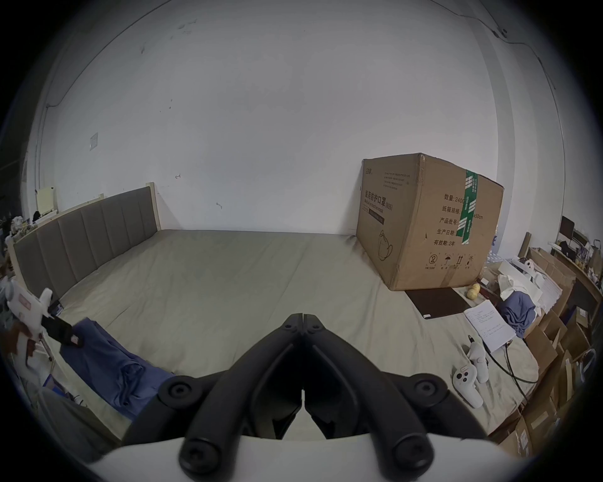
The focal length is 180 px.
lens-to-point <239, 169> distance (cm) = 102.8
range to point <314, 200> (cm) = 110.3
viewer distance to point <316, 189> (cm) = 107.5
point-to-point distance point <319, 134>–point <337, 257> (cm) = 72.9
point <319, 134>/point <201, 319> closer to camera = point <201, 319>
range to point <337, 257> (cm) = 84.4
viewer distance to point <410, 135> (cm) = 89.8
